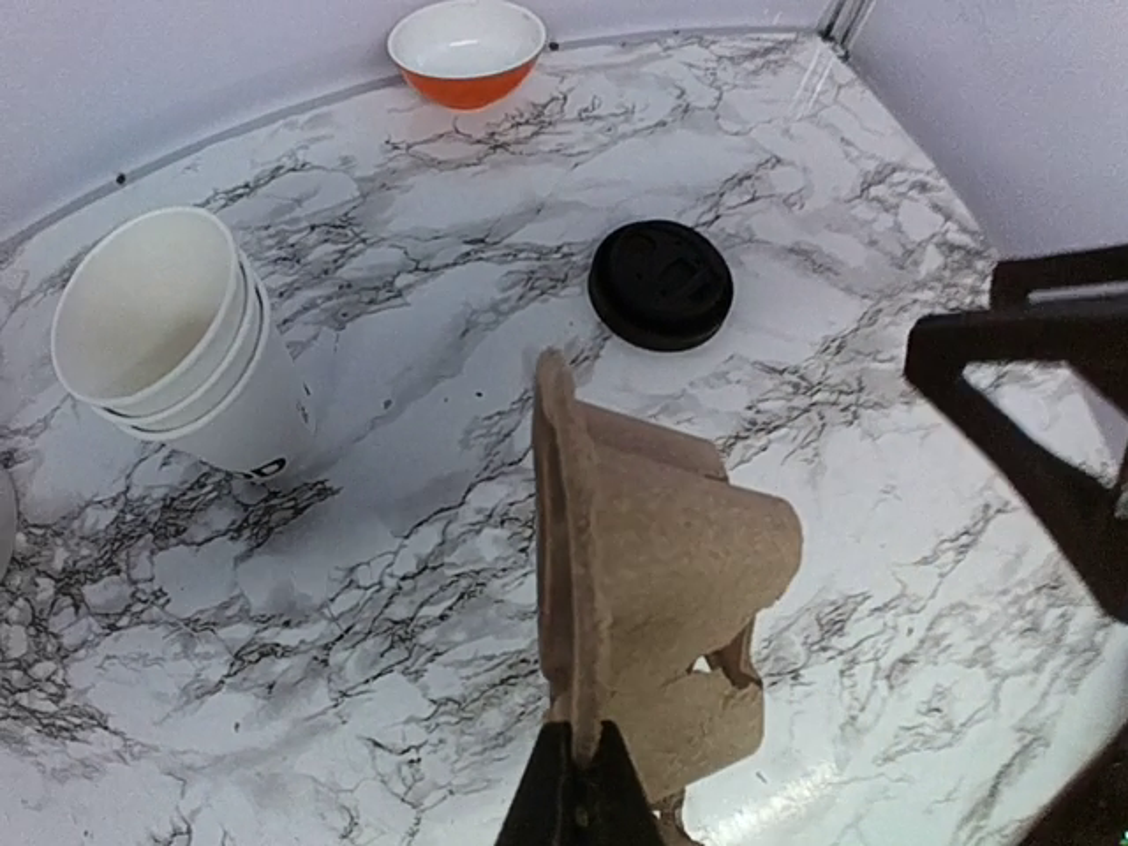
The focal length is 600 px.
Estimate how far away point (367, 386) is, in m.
0.33
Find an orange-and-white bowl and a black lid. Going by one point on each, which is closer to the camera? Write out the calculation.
Orange-and-white bowl: at (467, 48), depth ≈ 40.2 cm
Black lid: at (661, 282), depth ≈ 33.8 cm
Compare the depths: 33.8 < 40.2
Answer: black lid
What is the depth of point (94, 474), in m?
0.29
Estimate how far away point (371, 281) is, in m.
0.35
